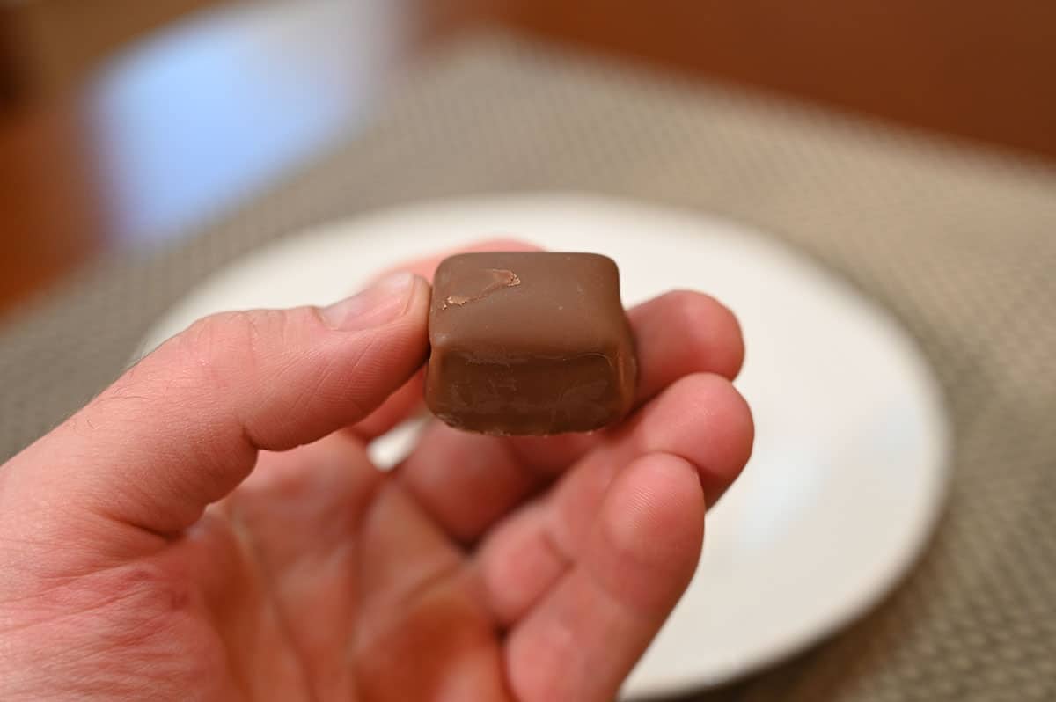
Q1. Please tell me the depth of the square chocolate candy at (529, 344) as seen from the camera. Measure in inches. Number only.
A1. 8.1

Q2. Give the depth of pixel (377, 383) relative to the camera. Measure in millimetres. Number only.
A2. 209

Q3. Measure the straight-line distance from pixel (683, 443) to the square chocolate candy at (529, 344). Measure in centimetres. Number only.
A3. 2.6

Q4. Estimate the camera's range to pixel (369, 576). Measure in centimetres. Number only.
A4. 24.6

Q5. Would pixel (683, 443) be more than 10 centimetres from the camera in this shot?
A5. yes

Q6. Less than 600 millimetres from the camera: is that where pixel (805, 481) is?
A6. yes

